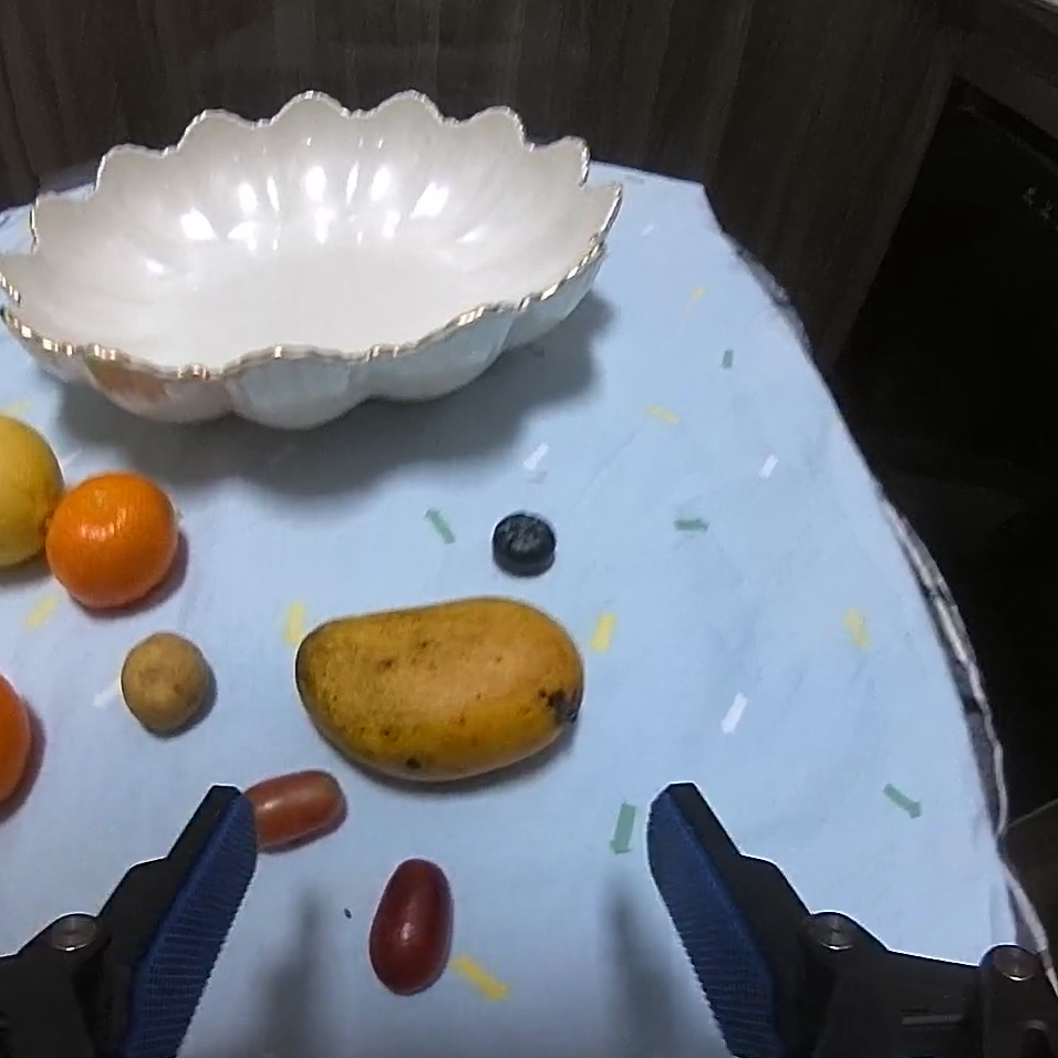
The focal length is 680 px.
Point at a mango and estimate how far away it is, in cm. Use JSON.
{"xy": [439, 687], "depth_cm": 16.5}
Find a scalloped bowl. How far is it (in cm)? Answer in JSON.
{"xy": [310, 283], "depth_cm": 31.1}
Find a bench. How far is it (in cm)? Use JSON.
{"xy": [753, 626], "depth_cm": 21.3}
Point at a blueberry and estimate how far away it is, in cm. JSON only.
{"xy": [522, 543], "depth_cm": 21.7}
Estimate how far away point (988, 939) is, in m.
0.148
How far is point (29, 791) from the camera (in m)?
0.173
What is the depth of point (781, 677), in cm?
20.3
